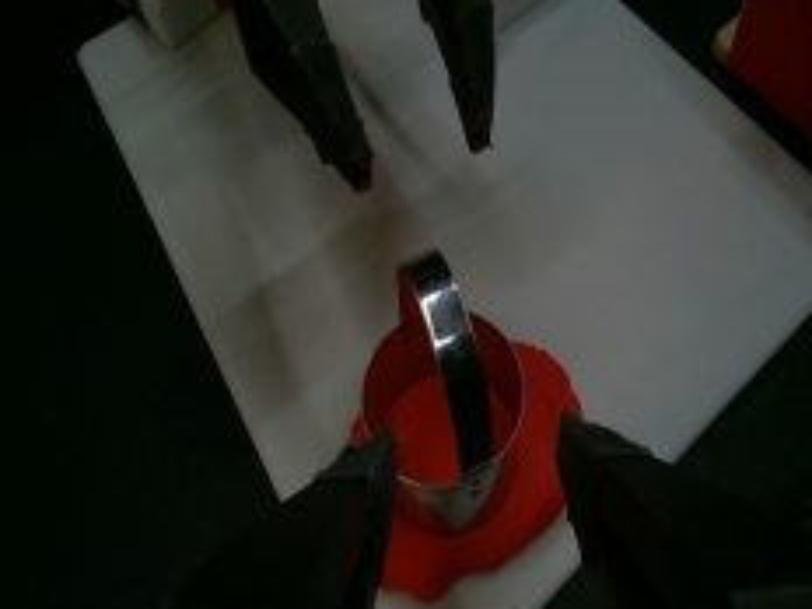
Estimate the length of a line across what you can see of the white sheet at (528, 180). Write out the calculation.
Physical size ≈ 27.6 cm
Opposite edges: (205, 329), (720, 93)
Size in the image = sqrt((720 - 205)^2 + (329 - 93)^2) = 566 px
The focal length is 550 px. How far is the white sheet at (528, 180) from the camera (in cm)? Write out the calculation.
Depth = focal length * physical size / size in the image = 550 * 27.6 / 566 = 26.8 cm
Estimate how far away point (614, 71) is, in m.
0.298
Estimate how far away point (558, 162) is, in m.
0.279
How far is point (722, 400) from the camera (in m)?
0.226
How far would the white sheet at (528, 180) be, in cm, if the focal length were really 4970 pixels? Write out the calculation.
Depth = focal length * physical size / size in the image = 4970 * 27.6 / 566 = 242.4 cm
